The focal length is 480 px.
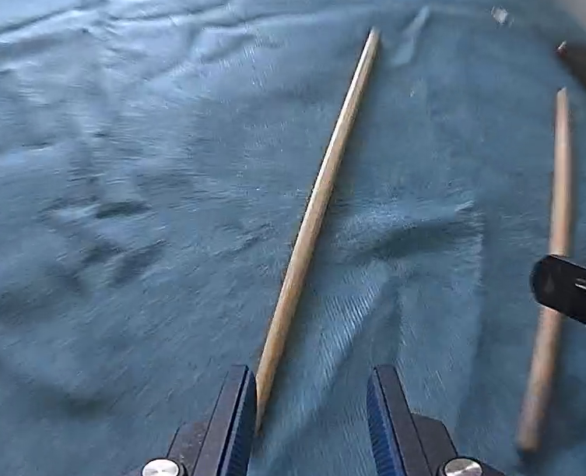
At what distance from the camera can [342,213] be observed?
19.3cm

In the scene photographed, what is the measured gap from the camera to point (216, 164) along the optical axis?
0.656 ft

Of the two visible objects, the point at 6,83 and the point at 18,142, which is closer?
the point at 18,142

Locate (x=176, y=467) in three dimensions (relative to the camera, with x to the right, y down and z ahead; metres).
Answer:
(-0.021, 0.040, 0.076)

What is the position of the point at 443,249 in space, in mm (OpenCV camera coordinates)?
(62, 5, 190)

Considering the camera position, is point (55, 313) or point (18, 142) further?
point (18, 142)

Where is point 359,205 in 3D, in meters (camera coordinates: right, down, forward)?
(0.027, -0.014, 0.197)

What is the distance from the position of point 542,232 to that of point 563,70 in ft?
0.580

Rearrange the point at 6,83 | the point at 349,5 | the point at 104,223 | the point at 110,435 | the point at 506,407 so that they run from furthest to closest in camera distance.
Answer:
the point at 349,5 > the point at 6,83 > the point at 104,223 > the point at 506,407 > the point at 110,435

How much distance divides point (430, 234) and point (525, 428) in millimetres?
87

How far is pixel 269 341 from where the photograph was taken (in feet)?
0.504

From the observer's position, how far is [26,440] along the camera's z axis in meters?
0.126

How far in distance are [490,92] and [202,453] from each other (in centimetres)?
25.9

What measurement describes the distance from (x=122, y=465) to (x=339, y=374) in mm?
77

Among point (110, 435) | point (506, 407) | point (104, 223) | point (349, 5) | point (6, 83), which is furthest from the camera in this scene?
point (349, 5)

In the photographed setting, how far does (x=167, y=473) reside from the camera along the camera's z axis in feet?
0.245

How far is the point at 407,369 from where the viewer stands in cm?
15.8

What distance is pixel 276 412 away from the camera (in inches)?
5.69

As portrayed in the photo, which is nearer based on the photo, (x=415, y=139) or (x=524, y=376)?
(x=524, y=376)

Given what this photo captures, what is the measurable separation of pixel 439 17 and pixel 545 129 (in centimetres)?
11.8

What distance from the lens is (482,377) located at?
15.9cm

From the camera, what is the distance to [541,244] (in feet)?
0.652

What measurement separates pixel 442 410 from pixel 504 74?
0.225 meters
